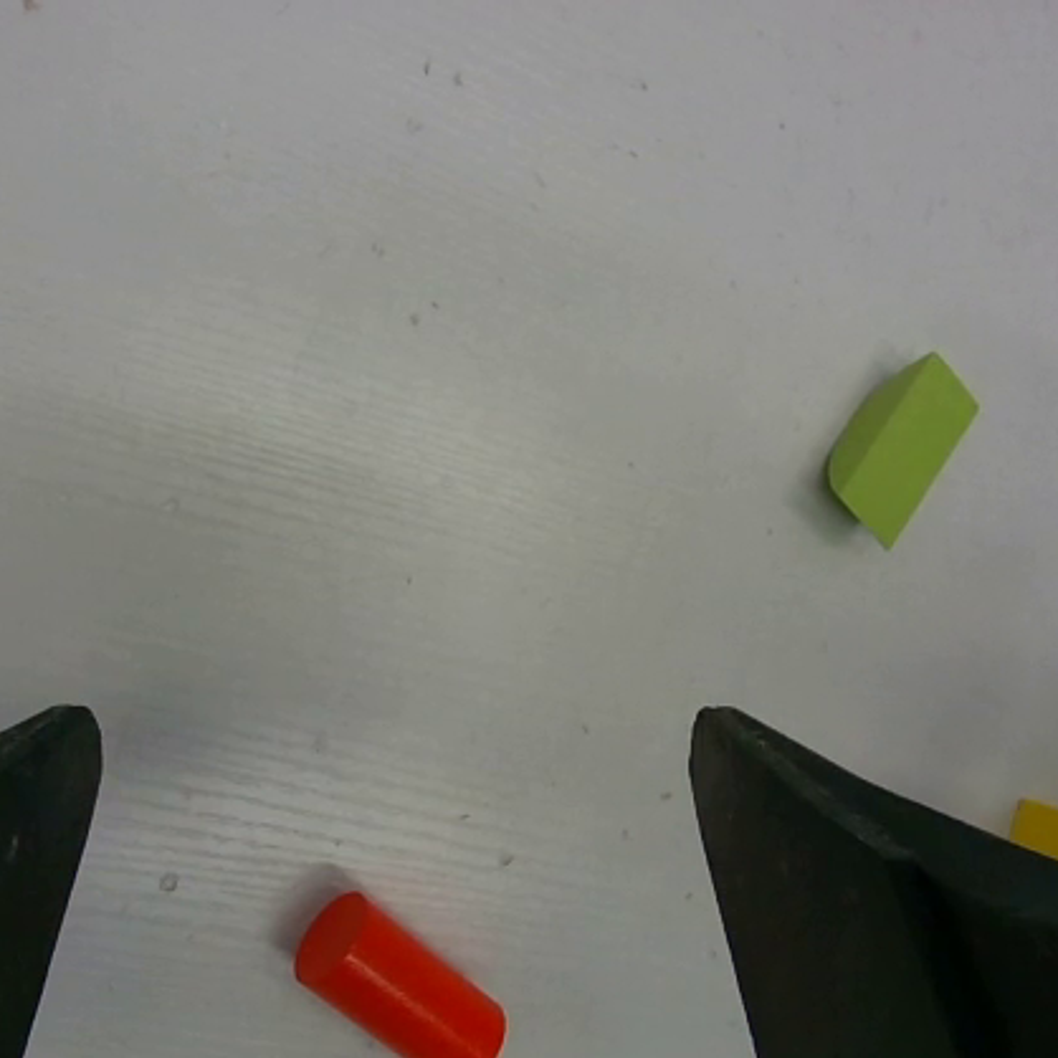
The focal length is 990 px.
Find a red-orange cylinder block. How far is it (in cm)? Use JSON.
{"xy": [363, 963], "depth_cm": 22.1}
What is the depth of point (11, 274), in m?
0.201
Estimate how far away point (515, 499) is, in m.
0.248
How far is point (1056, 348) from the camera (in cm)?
31.5
